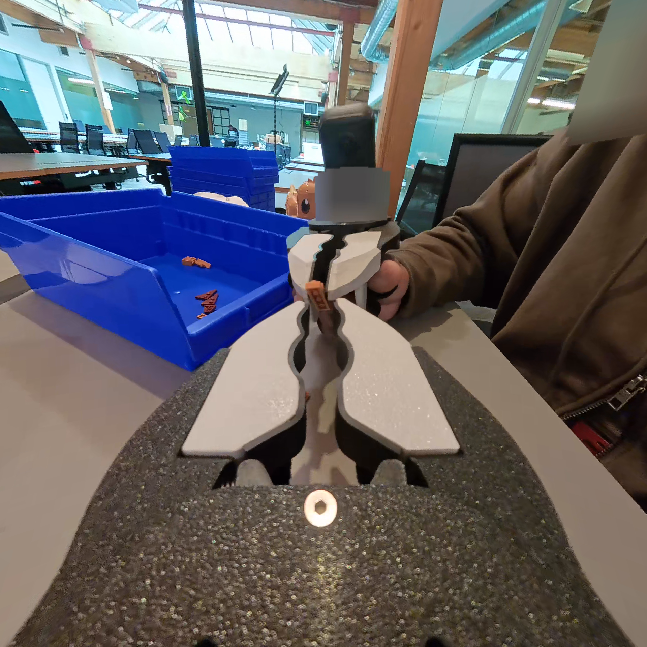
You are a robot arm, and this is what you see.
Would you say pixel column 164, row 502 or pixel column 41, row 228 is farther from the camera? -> pixel column 41, row 228
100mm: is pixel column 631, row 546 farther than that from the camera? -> yes
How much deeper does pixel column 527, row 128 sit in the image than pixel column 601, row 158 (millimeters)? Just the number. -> 2795
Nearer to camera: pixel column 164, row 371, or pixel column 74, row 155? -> pixel column 164, row 371
